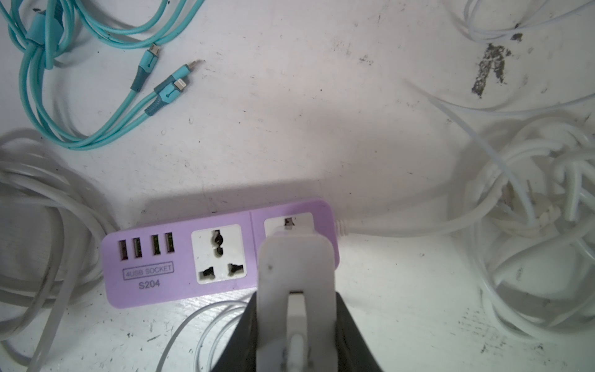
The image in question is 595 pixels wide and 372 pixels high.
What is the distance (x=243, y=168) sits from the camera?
0.172 m

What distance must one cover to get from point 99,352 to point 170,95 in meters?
0.201

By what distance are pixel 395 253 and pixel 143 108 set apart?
9.30 inches

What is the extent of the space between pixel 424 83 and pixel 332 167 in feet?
0.337

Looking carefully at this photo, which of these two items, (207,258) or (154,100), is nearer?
(207,258)

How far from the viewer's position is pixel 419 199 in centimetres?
17.3

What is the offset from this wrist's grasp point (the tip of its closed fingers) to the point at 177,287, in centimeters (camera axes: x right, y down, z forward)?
(-8.0, 1.6, 4.7)

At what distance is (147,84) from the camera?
17.3 cm

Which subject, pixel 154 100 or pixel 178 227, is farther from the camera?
pixel 154 100

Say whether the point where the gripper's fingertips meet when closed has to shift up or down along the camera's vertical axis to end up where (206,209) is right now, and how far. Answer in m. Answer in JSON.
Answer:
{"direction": "up", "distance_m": 0.030}

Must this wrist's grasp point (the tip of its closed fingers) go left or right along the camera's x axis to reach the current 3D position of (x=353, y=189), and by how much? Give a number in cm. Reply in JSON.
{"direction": "right", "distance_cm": 4.8}

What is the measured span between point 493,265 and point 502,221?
0.035 meters

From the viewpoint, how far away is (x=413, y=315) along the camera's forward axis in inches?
6.74

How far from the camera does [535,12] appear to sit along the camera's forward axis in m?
0.178

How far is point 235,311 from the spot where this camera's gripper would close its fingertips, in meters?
0.102

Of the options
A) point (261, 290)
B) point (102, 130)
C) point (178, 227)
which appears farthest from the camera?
point (102, 130)

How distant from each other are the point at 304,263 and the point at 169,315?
0.159 m

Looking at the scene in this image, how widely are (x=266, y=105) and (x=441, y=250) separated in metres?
0.184

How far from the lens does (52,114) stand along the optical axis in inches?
6.71

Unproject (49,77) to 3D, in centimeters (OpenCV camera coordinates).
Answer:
(-20.4, -8.1, 17.1)

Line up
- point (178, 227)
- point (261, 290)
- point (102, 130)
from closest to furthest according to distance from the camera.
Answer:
point (261, 290) → point (178, 227) → point (102, 130)

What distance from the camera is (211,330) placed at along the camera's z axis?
0.557 ft

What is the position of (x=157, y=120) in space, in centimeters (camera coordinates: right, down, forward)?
(-11.5, -4.8, 17.2)

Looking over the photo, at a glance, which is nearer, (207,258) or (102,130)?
(207,258)

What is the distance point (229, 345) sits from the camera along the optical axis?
0.200ft

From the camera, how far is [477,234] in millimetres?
158

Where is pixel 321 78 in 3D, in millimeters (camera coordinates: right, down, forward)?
(21, -82, 175)
